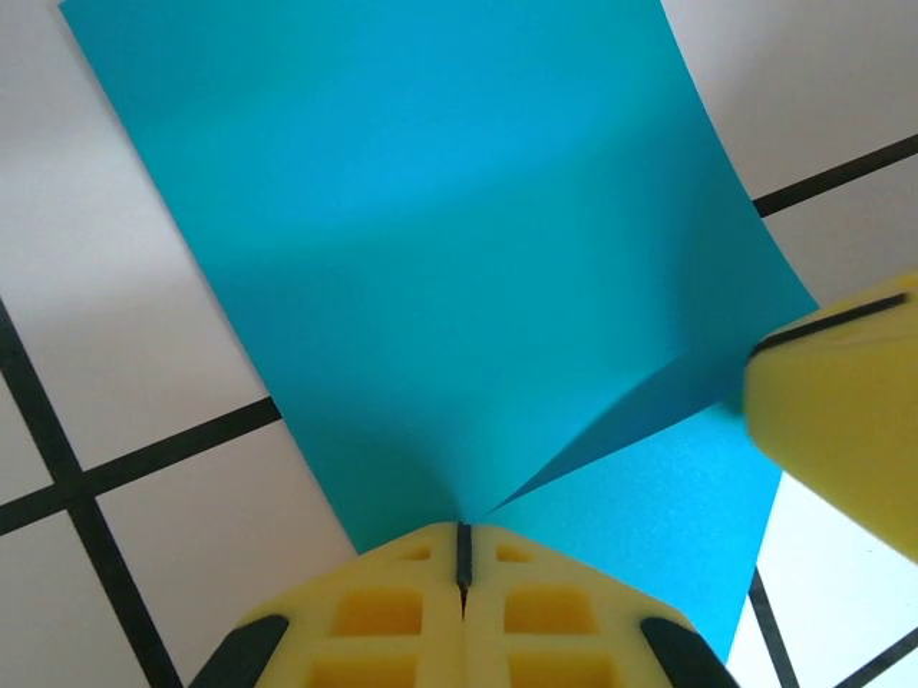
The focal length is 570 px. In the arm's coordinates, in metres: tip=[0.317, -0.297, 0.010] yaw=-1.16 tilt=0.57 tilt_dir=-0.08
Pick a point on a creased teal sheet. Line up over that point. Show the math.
Creased teal sheet: pixel (464, 218)
Spot straight below the gripper: (461, 549)
Offset right in the image ≈ 0.000 m
Offset up in the image ≈ 0.057 m
Image right, in the arm's axes = (cos(yaw), sin(yaw)) = (cos(-1.16), sin(-1.16)) = (0.399, -0.917)
Image up, in the arm's axes = (-sin(yaw), cos(yaw)) = (0.917, 0.399)
Move = offset right × image right + offset up × image up = 0.000 × (0.399, -0.917) + 0.057 × (0.917, 0.399) = (0.052, 0.023) m
New position = tip + move = (0.317, -0.297) + (0.052, 0.023) = (0.369, -0.274) m
Distance to move = √(0.052² + 0.023²) = 0.057 m
Lined up before the move (within 0.02 m)? 0.057 ≥ 0.02, so no
